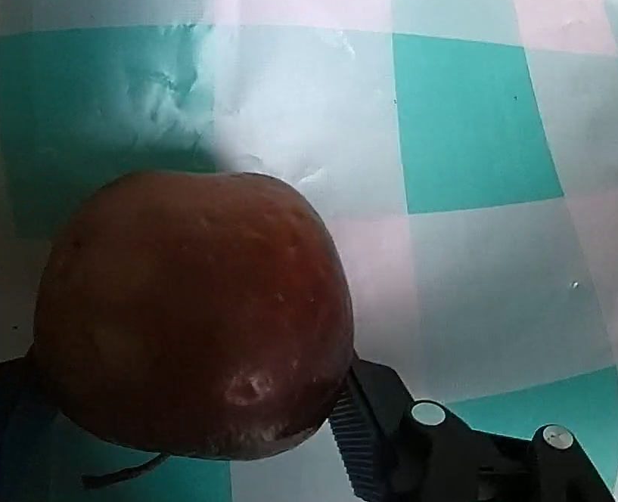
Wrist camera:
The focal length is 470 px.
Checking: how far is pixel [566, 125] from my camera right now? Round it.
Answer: roughly 6 inches
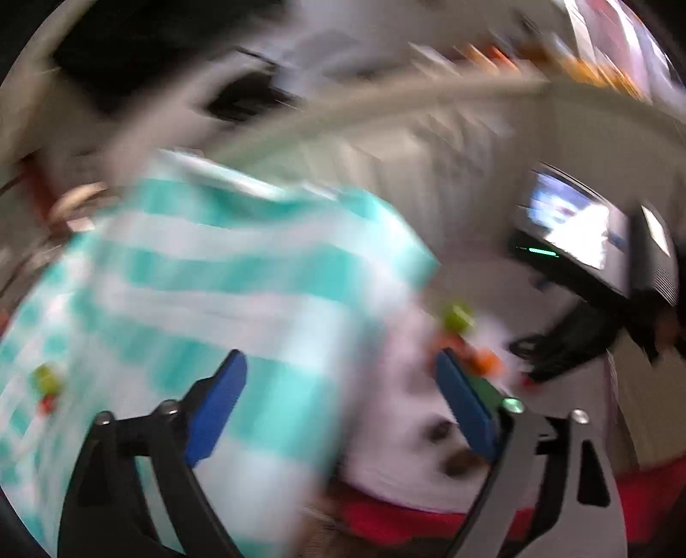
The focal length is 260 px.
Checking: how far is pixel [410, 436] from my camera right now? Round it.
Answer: roughly 10 inches
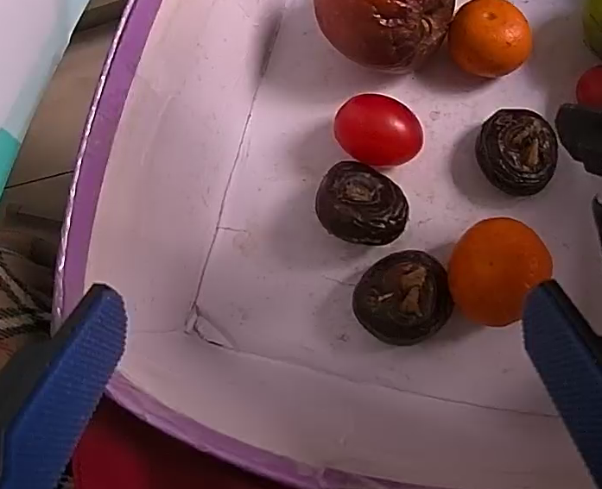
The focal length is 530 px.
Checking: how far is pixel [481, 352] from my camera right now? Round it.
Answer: roughly 8 inches
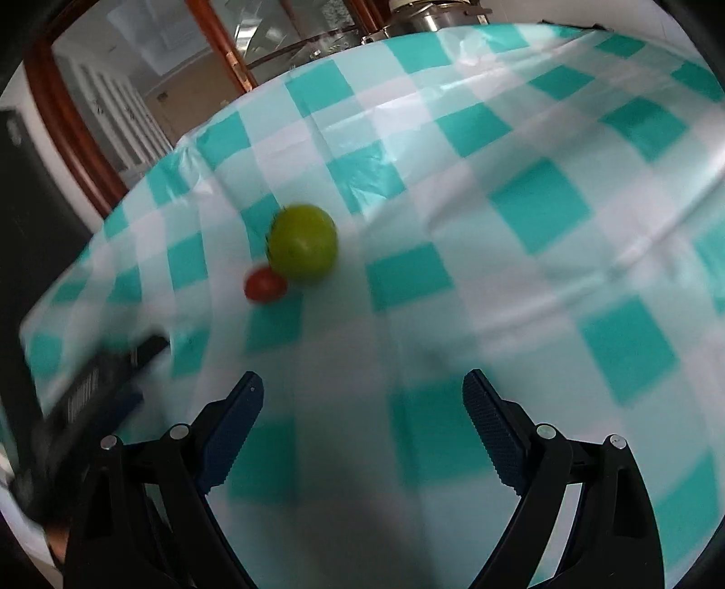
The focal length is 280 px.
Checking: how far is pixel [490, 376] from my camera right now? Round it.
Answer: roughly 5 inches
